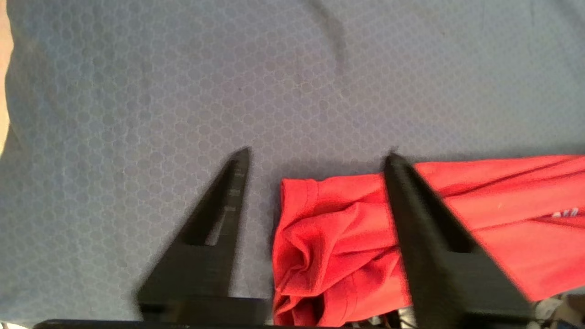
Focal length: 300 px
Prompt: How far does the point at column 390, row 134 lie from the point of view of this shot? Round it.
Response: 22 cm

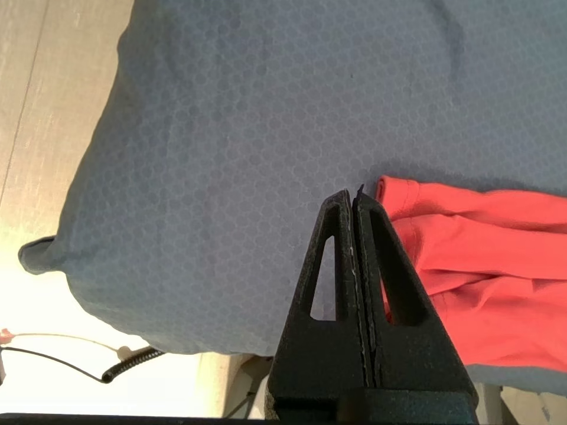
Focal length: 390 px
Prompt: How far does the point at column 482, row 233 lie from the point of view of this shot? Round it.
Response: 23 cm

